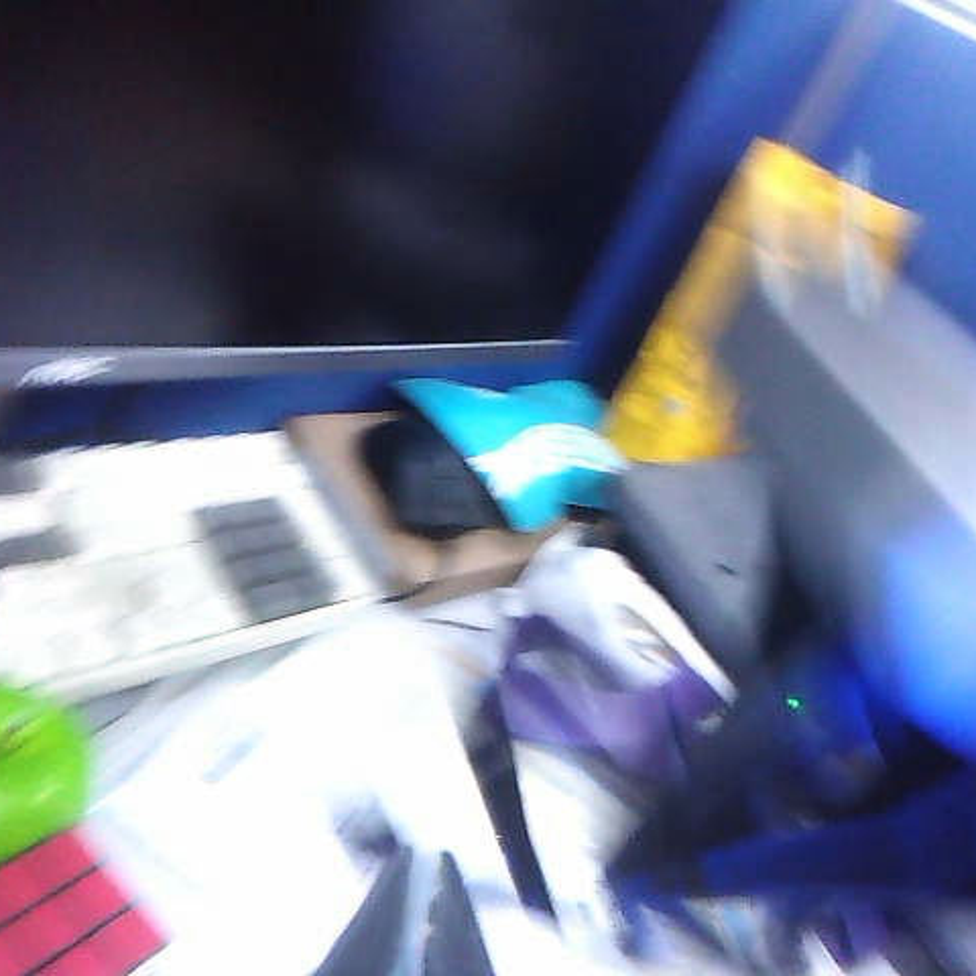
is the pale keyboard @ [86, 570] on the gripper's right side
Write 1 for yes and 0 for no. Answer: 0
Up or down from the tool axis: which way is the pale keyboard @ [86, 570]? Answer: Down.
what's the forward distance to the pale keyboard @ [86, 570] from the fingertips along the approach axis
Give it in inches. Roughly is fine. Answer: 12 inches forward.
